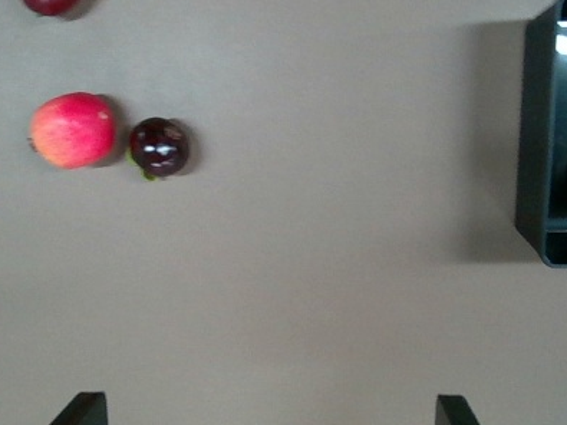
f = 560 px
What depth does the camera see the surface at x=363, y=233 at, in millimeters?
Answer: 603 millimeters
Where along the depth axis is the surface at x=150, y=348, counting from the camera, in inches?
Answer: 25.5 inches
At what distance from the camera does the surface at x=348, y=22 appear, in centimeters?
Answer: 56.3 centimeters
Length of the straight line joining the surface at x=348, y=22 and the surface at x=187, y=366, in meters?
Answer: 0.421 meters
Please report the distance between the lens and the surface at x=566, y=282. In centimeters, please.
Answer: 59.7 centimeters
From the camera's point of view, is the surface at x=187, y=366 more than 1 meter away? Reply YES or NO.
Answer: NO
